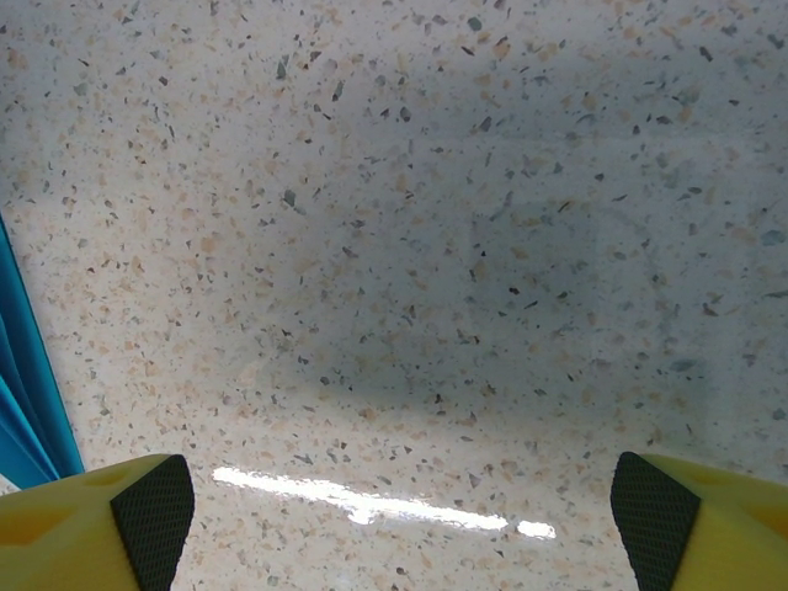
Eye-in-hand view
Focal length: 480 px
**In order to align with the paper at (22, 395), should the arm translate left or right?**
Left, that's it.

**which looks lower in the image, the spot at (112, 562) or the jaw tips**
The spot at (112, 562) is lower in the image.

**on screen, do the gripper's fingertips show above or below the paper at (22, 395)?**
The gripper's fingertips appear below the paper at (22, 395) in the picture.

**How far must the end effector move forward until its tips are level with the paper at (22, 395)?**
Close to 2.0 inches.

